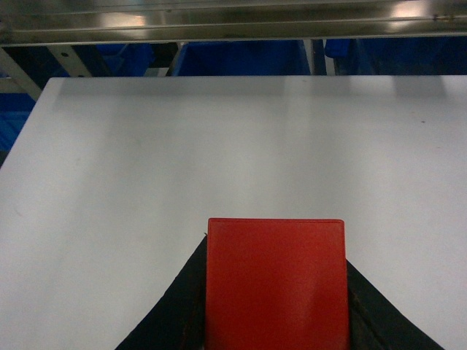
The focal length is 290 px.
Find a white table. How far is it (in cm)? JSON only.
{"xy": [146, 183], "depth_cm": 32.4}
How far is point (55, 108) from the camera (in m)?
0.396
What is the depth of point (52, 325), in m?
0.263
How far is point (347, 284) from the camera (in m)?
0.072
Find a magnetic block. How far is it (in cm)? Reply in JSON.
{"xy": [275, 281], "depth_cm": 7.1}
